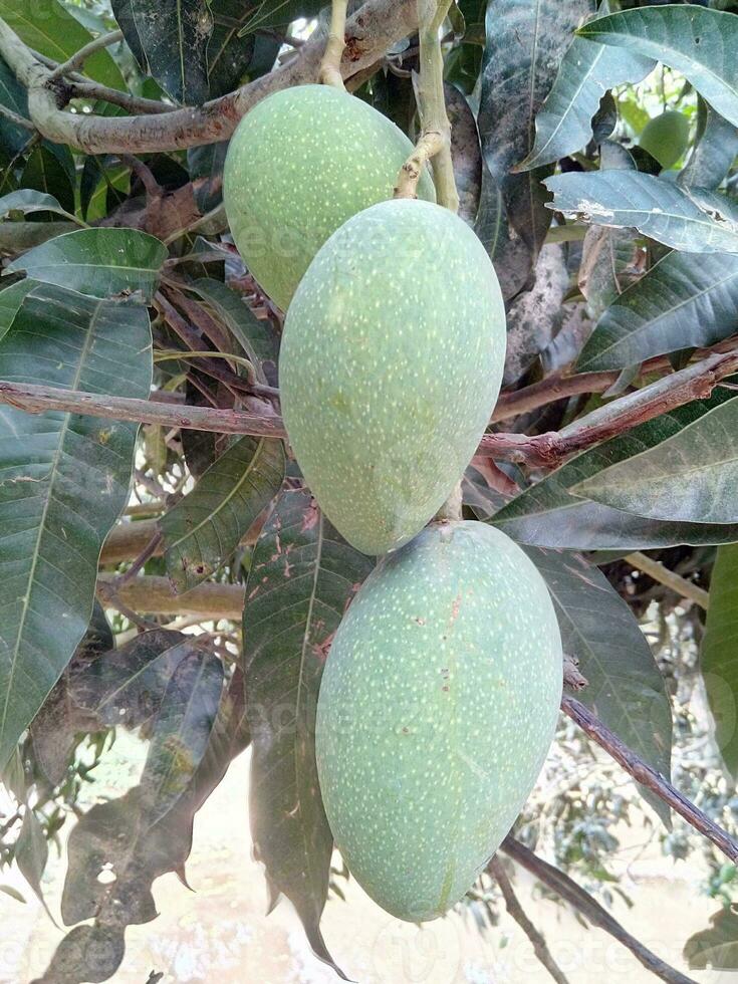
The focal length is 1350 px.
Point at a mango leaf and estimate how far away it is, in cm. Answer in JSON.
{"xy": [287, 693], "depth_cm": 49.1}
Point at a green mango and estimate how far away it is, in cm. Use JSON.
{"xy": [436, 715], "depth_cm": 34.5}
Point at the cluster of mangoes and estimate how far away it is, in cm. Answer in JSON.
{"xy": [381, 489], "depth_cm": 33.8}
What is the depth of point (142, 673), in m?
0.546
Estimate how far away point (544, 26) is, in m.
0.421
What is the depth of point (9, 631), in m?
0.404
